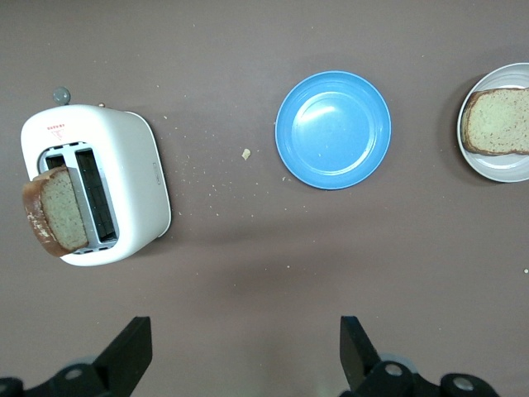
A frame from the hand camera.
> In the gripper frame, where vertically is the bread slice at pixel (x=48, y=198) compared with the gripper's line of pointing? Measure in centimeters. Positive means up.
+4.8
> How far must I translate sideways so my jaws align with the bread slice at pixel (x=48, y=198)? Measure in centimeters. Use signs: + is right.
-25.2
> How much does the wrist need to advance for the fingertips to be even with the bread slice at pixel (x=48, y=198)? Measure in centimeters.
22.1
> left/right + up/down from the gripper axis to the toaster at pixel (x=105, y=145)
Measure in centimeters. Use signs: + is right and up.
(-20.5, +11.4)
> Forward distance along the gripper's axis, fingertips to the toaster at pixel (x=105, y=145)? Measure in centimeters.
26.9
